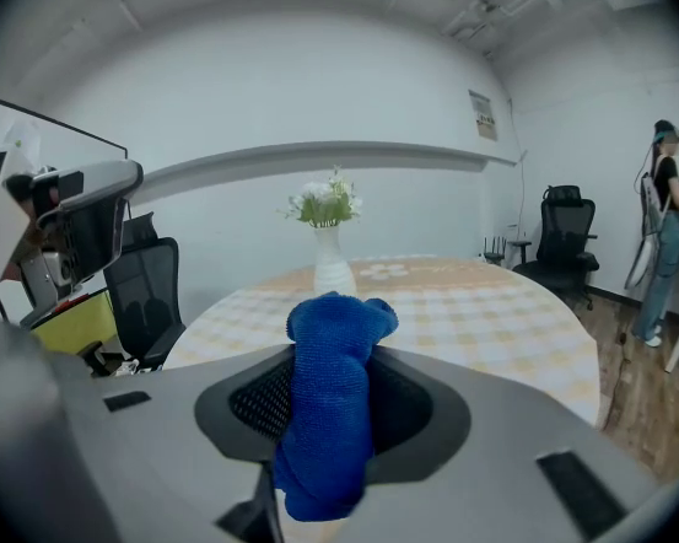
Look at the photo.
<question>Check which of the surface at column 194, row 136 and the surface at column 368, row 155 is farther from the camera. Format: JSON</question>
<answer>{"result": "surface at column 368, row 155"}</answer>
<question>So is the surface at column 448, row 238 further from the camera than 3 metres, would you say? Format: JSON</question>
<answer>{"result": false}</answer>
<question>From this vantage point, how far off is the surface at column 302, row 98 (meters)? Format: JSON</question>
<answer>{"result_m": 0.93}</answer>
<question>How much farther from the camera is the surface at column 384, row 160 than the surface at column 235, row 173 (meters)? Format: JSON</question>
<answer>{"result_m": 0.24}</answer>
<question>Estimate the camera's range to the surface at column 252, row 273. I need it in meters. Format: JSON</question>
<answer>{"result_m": 1.29}</answer>
